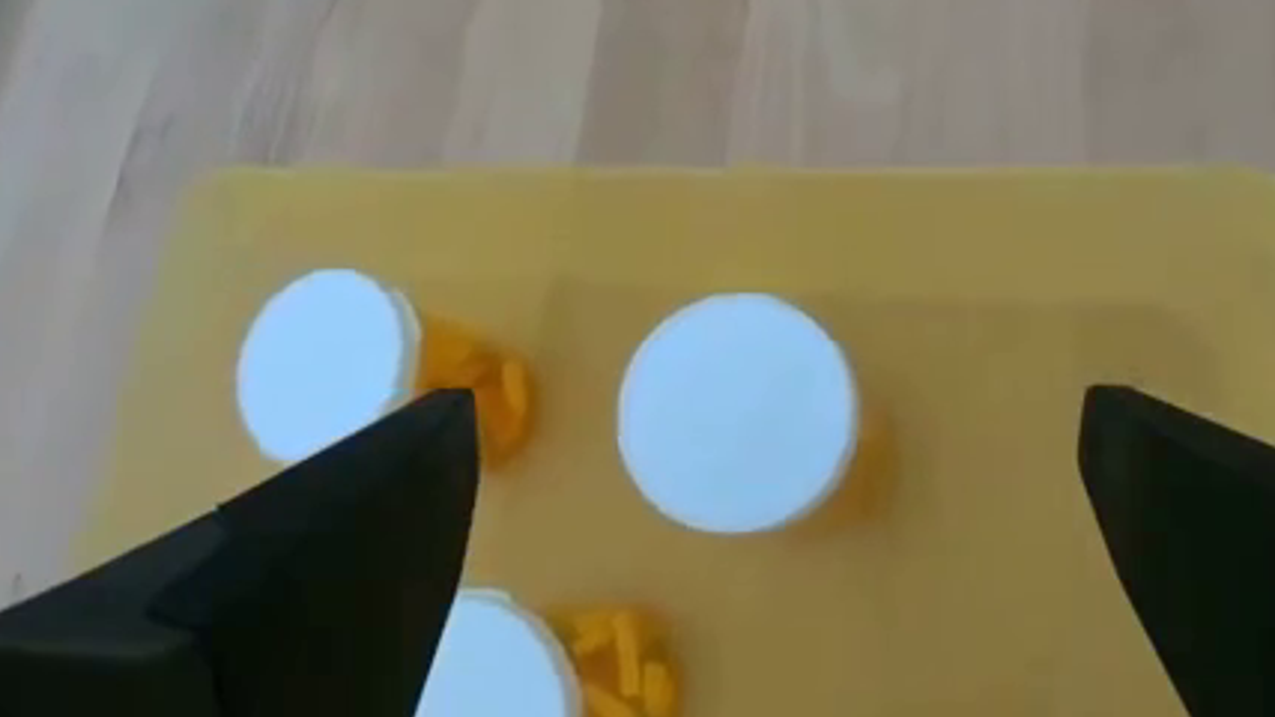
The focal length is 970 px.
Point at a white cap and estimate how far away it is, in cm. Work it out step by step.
Pixel: (739, 407)
Opposite edges: (619, 415), (858, 415)
Span in the image = 858 − 619 = 239 px
Actual span ≈ 4.5 cm
Distance from the camera = focal length × actual span ÷ span in the image = 970 × 4.5 ÷ 239 = 18.3 cm
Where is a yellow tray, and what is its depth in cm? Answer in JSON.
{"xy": [912, 643], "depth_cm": 21.6}
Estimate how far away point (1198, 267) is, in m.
0.22
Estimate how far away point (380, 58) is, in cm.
32.3
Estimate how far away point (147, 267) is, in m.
0.33
